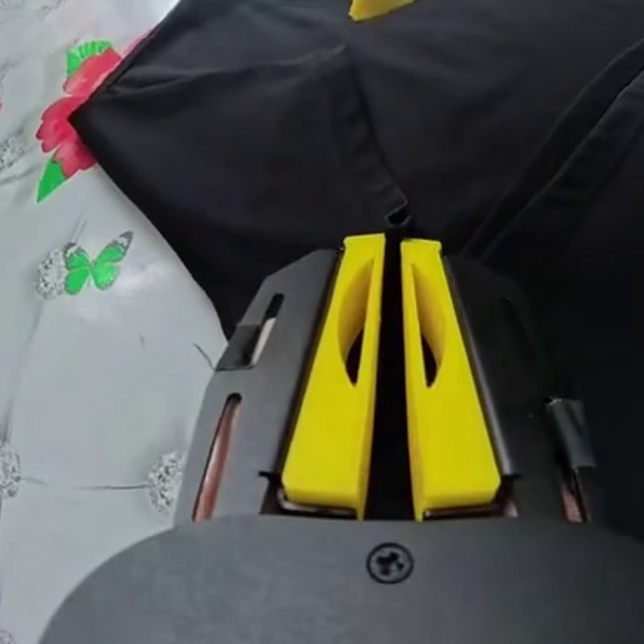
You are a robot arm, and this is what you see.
How far does the spot at (86, 363) lie from the point of view of this shot?
Answer:
about 21.8 cm
depth of the spot at (210, 265)
Answer:
about 20.9 cm
Estimate depth: the spot at (181, 267).
Answer:
about 22.3 cm
For this image, determine the depth of the spot at (618, 236).
Answer:
about 18.0 cm
Need to know how much deeper the spot at (49, 88) is than the spot at (510, 219).
Answer:
about 9.8 cm
